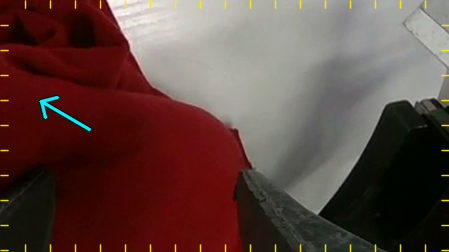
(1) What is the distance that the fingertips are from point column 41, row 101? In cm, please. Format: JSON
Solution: {"answer_cm": 3.6}
